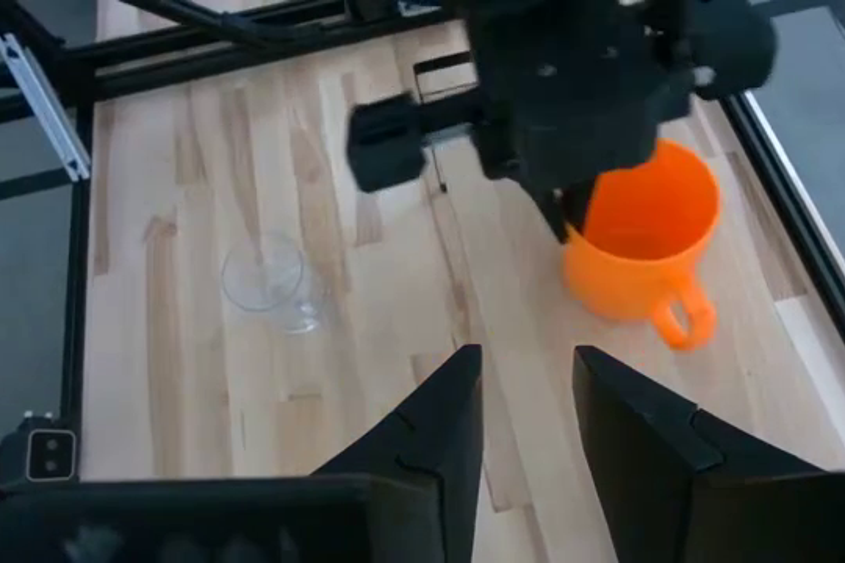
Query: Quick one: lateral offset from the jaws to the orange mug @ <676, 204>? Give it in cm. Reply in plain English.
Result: 10.1 cm to the right to line up with the orange mug @ <676, 204>.
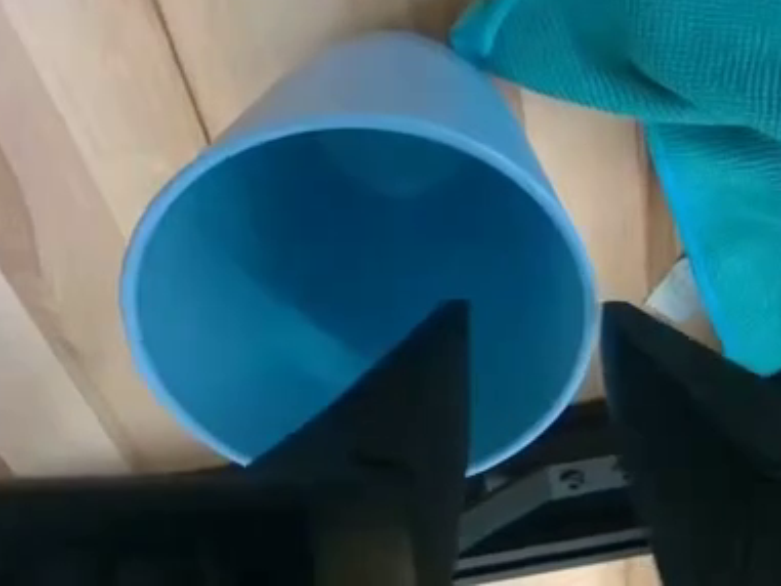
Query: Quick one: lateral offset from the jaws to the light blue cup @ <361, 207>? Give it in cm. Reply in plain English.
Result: 4.9 cm to the left to line up with the light blue cup @ <361, 207>.
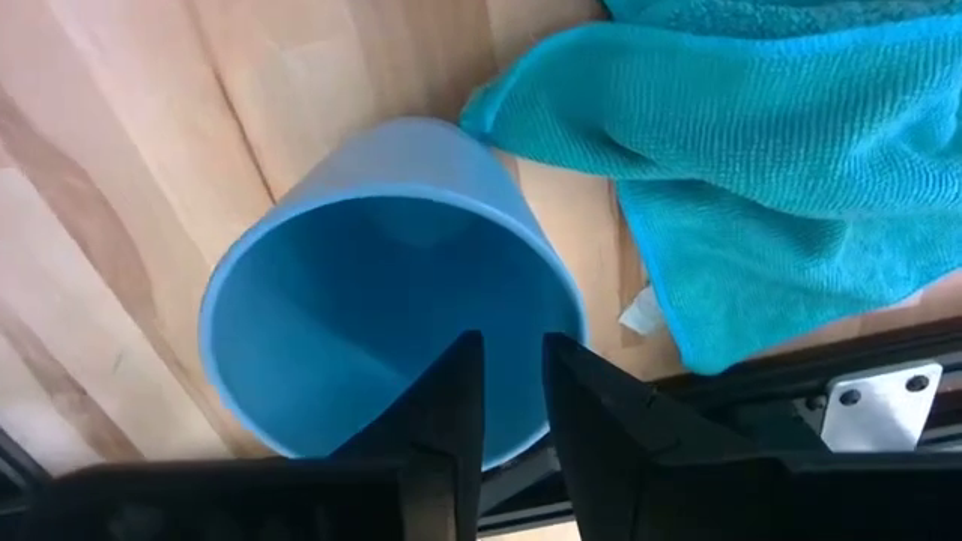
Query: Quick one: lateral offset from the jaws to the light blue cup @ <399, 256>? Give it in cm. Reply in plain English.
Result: 4.2 cm to the left to line up with the light blue cup @ <399, 256>.
